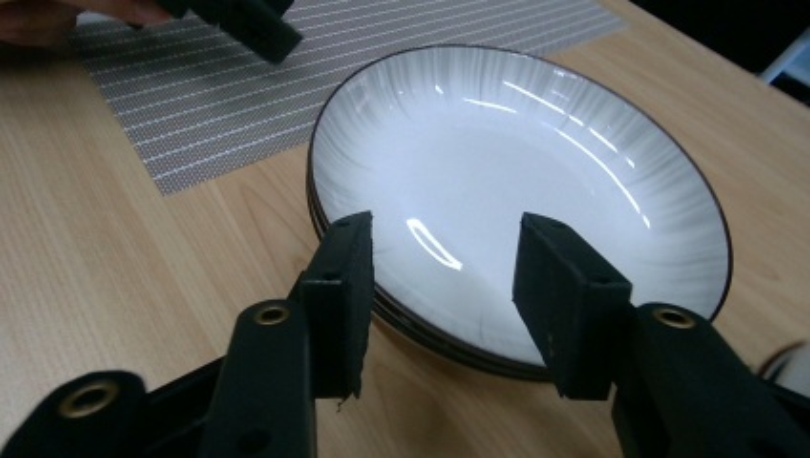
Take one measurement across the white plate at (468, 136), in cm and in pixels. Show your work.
Physical span ~ 17.8 cm
Edge pixels: (323, 110), (716, 306)
Span in the image = sqrt((716 - 323)**2 + (306 - 110)**2) = 439 px
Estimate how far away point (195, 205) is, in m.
0.194
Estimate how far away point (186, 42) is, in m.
0.262
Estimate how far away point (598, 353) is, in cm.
7.3
